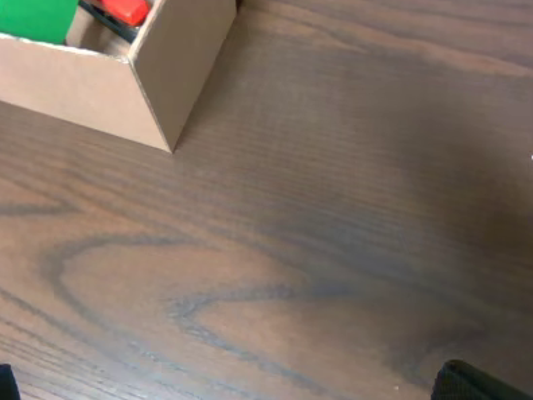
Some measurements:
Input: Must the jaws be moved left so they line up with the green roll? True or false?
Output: true
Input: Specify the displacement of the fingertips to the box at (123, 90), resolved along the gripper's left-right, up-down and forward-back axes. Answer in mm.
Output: left: 60 millimetres, up: 43 millimetres, forward: 196 millimetres
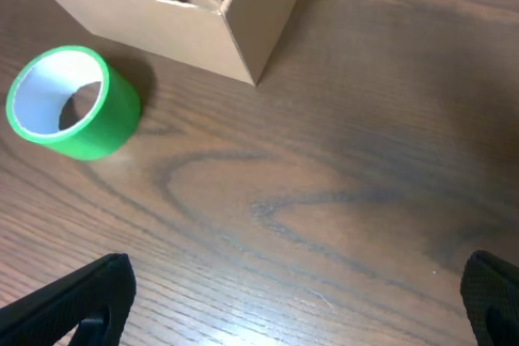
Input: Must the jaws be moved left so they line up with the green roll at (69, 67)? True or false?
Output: true
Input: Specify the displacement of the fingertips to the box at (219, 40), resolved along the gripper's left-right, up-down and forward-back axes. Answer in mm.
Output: left: 59 millimetres, up: 40 millimetres, forward: 199 millimetres
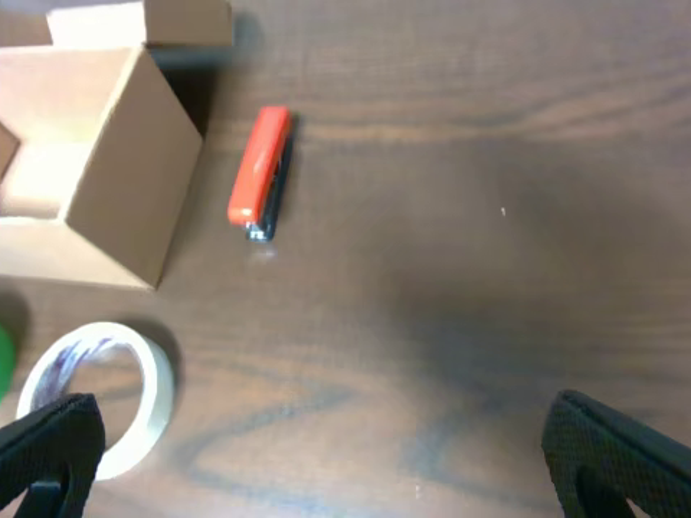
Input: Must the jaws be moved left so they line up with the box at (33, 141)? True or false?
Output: true
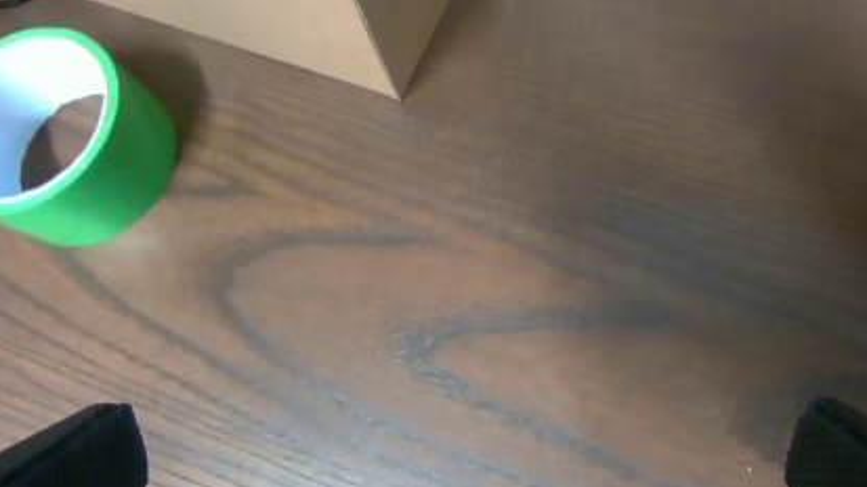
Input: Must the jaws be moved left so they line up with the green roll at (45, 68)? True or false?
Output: true
